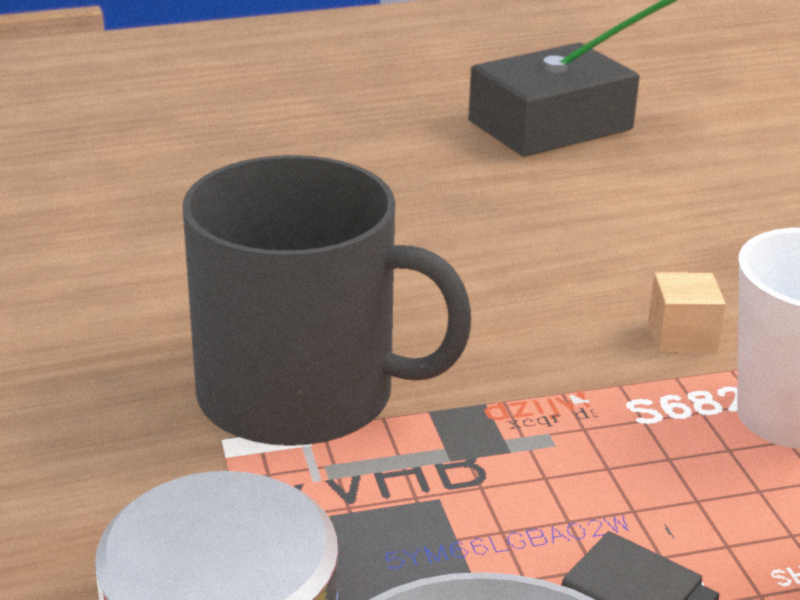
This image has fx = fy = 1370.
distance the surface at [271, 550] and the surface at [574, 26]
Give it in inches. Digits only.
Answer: 25.4
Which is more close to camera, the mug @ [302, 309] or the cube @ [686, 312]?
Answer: mug
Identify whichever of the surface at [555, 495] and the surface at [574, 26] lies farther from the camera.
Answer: surface at [574, 26]
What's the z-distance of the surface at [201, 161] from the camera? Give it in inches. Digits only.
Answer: 32.2
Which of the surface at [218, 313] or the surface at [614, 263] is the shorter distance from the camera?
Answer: surface at [218, 313]
